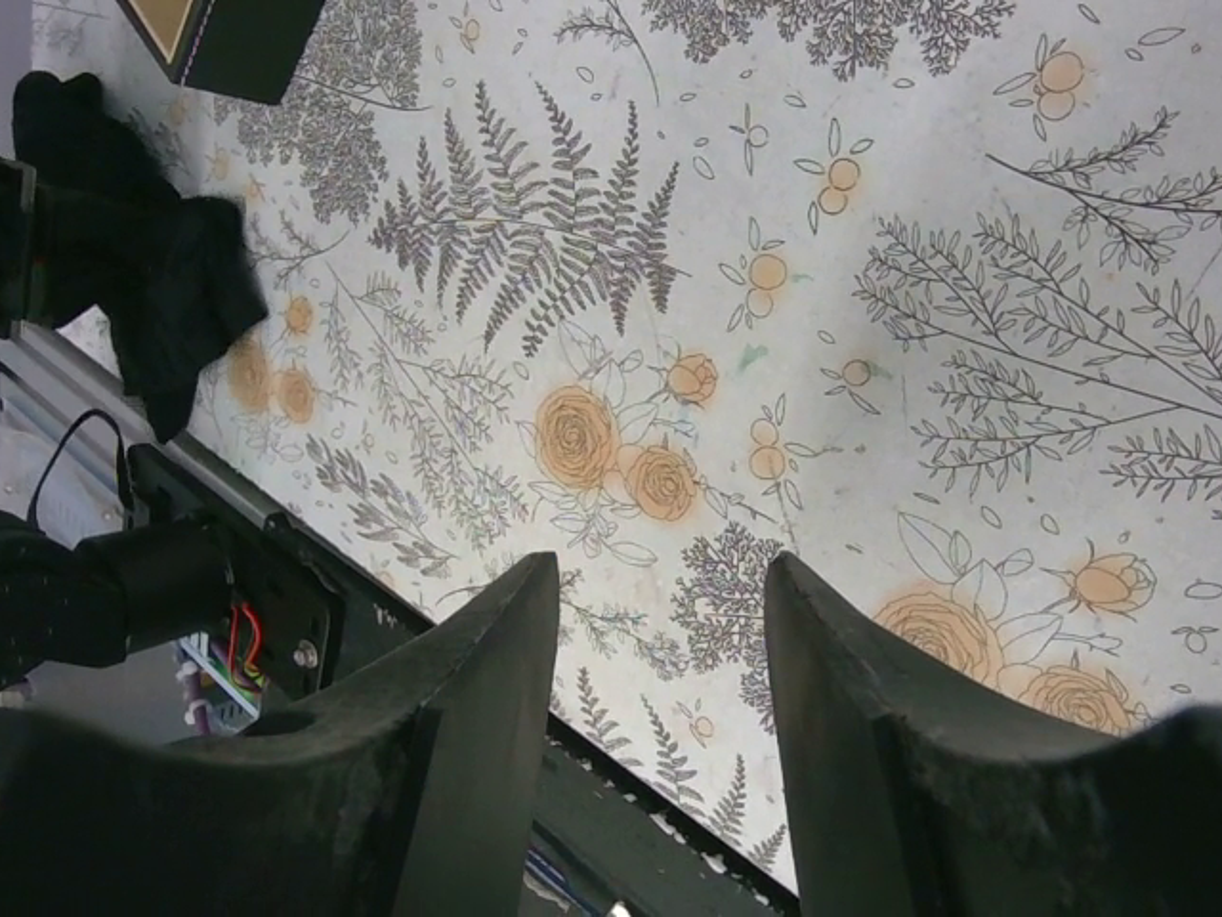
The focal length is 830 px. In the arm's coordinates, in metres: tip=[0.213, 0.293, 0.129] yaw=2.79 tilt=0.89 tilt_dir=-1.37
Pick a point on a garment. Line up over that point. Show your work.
Garment: at (146, 256)
Spot straight below the gripper: (884, 476)
Gap right in the picture: about -0.363 m
Gap up in the picture: about 0.086 m
Picture right, in the arm's axes = (cos(yaw), sin(yaw)) = (cos(2.79), sin(2.79)) = (-0.939, 0.344)
Picture up, in the arm's axes = (-sin(yaw), cos(yaw)) = (-0.344, -0.939)
Move = gap right * picture right + gap up * picture up = -0.363 * (-0.939, 0.344) + 0.086 * (-0.344, -0.939) = (0.311, -0.206) m
Target = tip + move = (0.213, 0.293) + (0.311, -0.206) = (0.524, 0.087) m
Length of the move = sqrt(0.311^2 + (-0.206)^2) = 0.373 m
Lined up before the move (within 0.02 m)? 0.373 >= 0.02, so no
